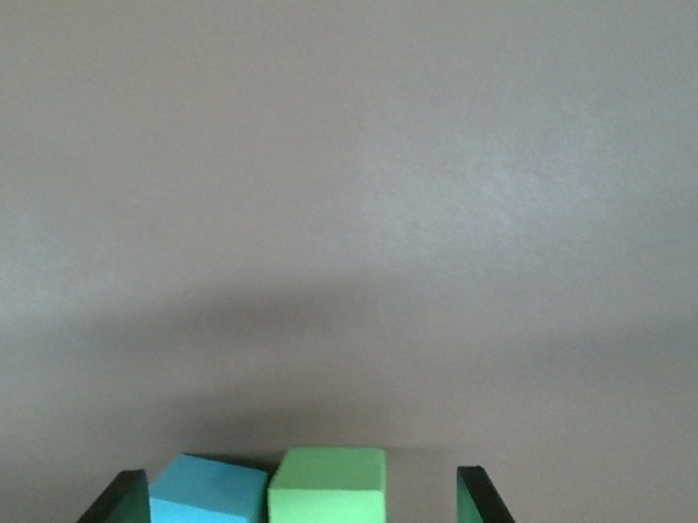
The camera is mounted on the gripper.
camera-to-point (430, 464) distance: 320 mm
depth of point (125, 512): 128 mm
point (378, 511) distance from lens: 259 mm
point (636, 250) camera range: 314 mm
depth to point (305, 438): 322 mm
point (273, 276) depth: 321 mm
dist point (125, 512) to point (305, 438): 202 mm
